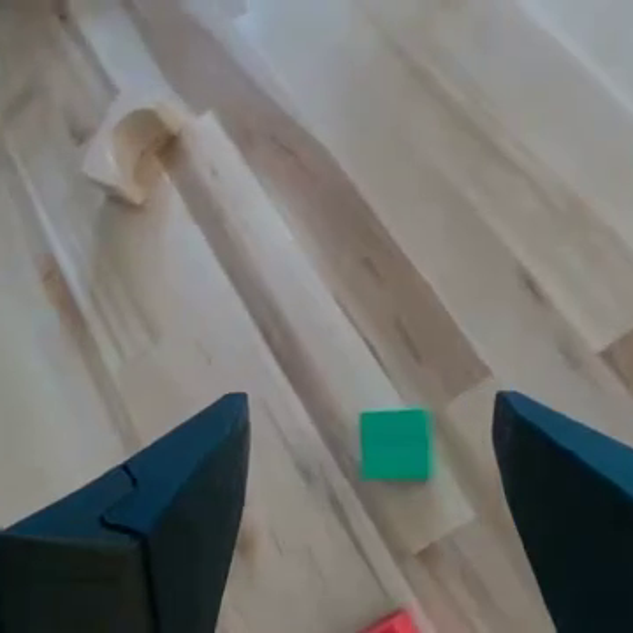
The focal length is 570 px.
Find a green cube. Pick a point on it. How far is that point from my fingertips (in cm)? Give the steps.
Where the fingertips would meet: pixel (378, 415), depth ≈ 10.9 cm
Green cube: pixel (392, 445), depth ≈ 25.1 cm
Forward = object depth - fingertip depth = 25.1 - 10.9 = 14.2 cm
Right of the fingertips ≈ 2.0 cm
Down from the fingertips ≈ 3.8 cm
Total distance = √(forward² + right² + down²) = √(14.2² + 2.0² + 3.8²) = 14.8 cm
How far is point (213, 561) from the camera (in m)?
0.08
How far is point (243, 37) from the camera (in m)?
0.36
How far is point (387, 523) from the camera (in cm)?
27.0
